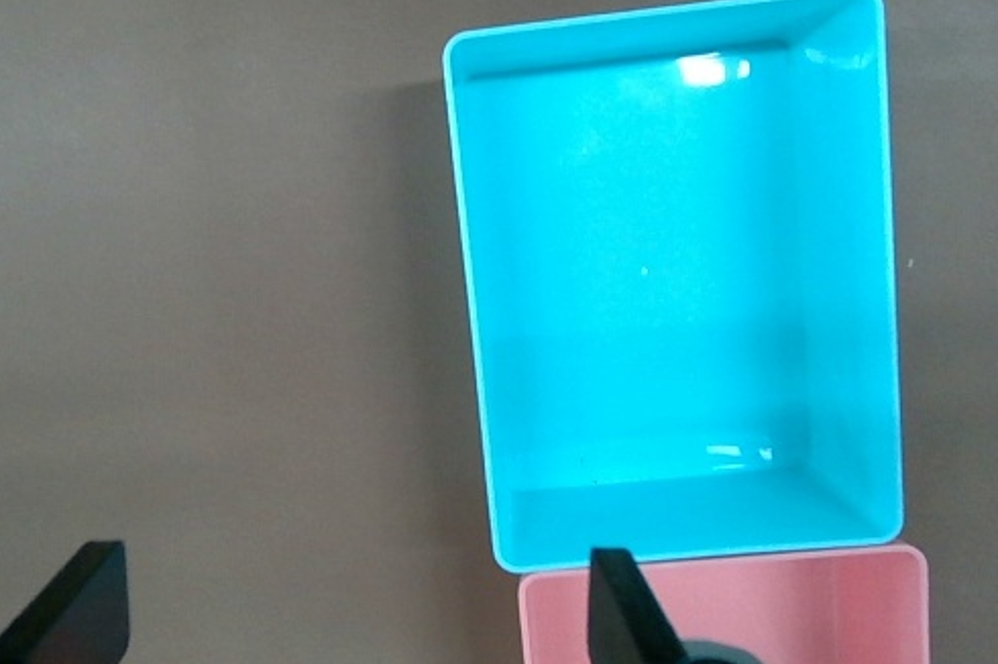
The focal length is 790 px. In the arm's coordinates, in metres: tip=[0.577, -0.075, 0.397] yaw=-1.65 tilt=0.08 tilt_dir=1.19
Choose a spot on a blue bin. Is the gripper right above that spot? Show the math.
Blue bin: pixel (677, 168)
Where the gripper would land: (437, 309)
Offset right in the image ≈ 0.166 m
Offset up in the image ≈ 0.097 m
Image right, in the arm's axes = (cos(yaw), sin(yaw)) = (cos(-1.65), sin(-1.65)) = (-0.079, -0.997)
Image up, in the arm's axes = (-sin(yaw), cos(yaw)) = (0.997, -0.079)
Move = offset right × image right + offset up × image up = 0.166 × (-0.079, -0.997) + 0.097 × (0.997, -0.079) = (0.084, -0.173) m
Goal = tip + move = (0.577, -0.075) + (0.084, -0.173) = (0.661, -0.248) m
Length of the move = √(0.084² + (-0.173)²) = 0.192 m
Lined up (within 0.02 m)? 0.192 ≥ 0.02, so no
